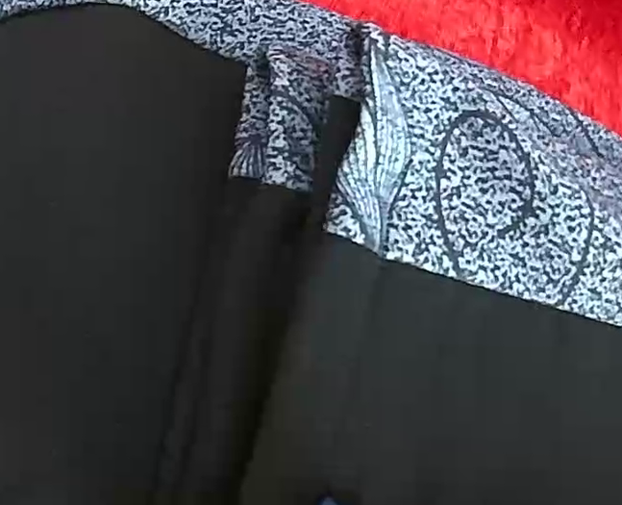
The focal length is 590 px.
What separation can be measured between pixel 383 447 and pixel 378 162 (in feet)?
0.206

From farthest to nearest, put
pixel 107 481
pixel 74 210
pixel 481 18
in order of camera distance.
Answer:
pixel 481 18 > pixel 74 210 > pixel 107 481

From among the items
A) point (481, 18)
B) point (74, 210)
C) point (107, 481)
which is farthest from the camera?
point (481, 18)

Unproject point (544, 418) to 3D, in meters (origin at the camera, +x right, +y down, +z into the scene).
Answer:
(0.060, 0.037, 0.136)

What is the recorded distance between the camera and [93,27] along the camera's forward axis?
0.163 meters

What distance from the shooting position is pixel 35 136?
5.95 inches

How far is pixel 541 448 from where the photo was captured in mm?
133

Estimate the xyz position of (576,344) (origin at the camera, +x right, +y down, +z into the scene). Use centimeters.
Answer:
(7.2, 2.0, 14.5)

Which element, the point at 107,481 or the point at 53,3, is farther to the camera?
the point at 53,3

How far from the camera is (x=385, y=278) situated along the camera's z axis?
0.453 ft

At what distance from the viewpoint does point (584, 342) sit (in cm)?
14.6

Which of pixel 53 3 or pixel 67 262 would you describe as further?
pixel 53 3

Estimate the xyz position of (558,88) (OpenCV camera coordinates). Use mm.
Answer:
(107, -69, 228)

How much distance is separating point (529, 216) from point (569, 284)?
21mm

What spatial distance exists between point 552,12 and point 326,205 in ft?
0.598

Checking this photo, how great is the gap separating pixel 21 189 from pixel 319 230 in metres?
0.079

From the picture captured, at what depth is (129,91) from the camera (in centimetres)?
15.8

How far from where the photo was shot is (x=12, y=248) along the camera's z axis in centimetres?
13.7

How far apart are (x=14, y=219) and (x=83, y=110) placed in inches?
1.48

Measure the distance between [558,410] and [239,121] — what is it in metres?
0.109

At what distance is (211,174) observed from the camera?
0.498 feet

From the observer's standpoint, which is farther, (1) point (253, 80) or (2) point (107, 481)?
(1) point (253, 80)

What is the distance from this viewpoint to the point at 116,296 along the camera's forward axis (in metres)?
0.136
